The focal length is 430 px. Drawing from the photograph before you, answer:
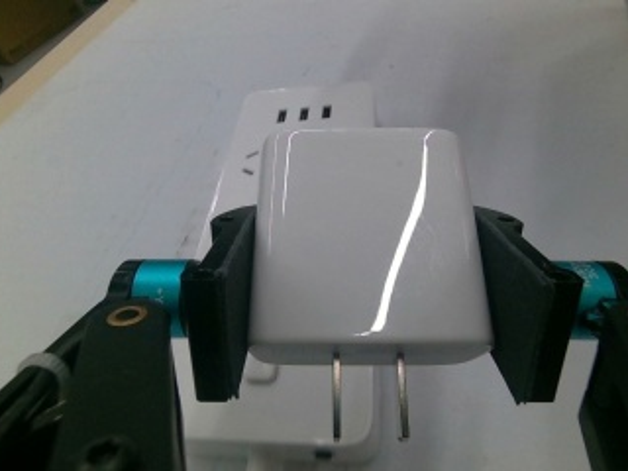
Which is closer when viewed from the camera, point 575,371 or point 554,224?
point 575,371

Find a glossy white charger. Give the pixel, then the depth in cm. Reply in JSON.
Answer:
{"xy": [364, 244], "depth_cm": 9.7}

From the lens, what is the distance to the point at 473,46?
0.35 m

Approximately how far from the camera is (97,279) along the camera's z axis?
0.830ft

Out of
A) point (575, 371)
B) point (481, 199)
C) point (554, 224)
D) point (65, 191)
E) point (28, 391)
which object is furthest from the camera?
point (65, 191)

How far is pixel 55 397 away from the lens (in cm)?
6.9

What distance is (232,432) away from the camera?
14.8cm

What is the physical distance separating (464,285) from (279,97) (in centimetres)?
23.1

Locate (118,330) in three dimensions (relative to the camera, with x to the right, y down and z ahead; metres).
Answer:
(-0.031, 0.015, 0.069)

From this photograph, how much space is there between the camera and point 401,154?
112 mm

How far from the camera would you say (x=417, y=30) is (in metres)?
0.39

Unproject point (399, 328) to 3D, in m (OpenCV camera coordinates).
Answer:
(0.018, 0.019, 0.088)

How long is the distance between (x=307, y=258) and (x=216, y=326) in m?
0.03

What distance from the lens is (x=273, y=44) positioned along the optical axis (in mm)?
431

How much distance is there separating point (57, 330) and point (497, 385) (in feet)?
0.73

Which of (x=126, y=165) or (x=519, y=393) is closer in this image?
(x=519, y=393)

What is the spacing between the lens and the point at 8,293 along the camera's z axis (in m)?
0.26

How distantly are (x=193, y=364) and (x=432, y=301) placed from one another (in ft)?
0.17
